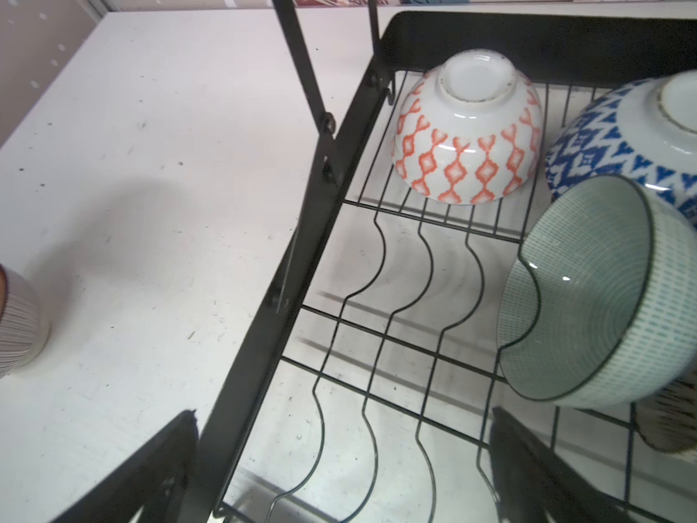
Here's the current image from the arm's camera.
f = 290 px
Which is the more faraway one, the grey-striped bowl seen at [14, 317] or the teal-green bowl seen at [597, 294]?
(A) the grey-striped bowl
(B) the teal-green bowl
(A) the grey-striped bowl
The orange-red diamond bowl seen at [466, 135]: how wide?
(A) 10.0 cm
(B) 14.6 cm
(A) 10.0 cm
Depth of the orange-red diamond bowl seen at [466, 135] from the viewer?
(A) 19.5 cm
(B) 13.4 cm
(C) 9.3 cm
(A) 19.5 cm
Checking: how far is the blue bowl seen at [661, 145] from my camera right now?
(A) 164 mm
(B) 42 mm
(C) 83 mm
(A) 164 mm
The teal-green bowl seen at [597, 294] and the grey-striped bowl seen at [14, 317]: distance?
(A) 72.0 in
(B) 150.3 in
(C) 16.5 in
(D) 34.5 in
(C) 16.5 in
